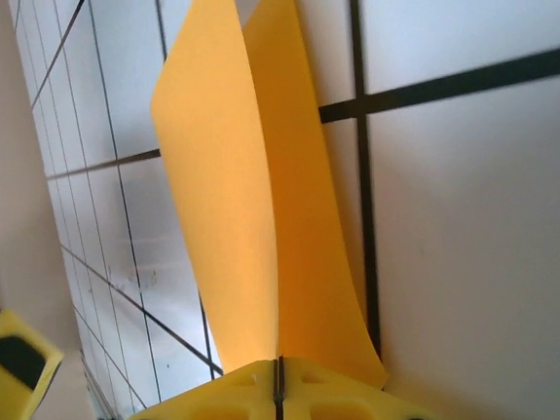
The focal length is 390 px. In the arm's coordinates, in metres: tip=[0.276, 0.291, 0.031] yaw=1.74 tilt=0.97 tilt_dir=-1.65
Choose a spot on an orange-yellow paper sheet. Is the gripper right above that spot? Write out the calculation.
Orange-yellow paper sheet: pixel (244, 153)
Where the gripper would land: (323, 360)
Gap right in the image ≈ -0.022 m
Gap up in the image ≈ 0.054 m
Image right, in the arm's axes = (cos(yaw), sin(yaw)) = (cos(1.74), sin(1.74)) = (-0.168, 0.986)
Image up, in the arm's axes = (-sin(yaw), cos(yaw)) = (-0.986, -0.168)
Move = gap right · image right + gap up · image up = -0.022 · (-0.168, 0.986) + 0.054 · (-0.986, -0.168) = (-0.050, -0.031) m
Target = tip + move = (0.276, 0.291) + (-0.050, -0.031) = (0.226, 0.260) m
Length of the move = √((-0.050)² + (-0.031)²) = 0.059 m
Lined up (within 0.02 m)? 0.059 ≥ 0.02, so no
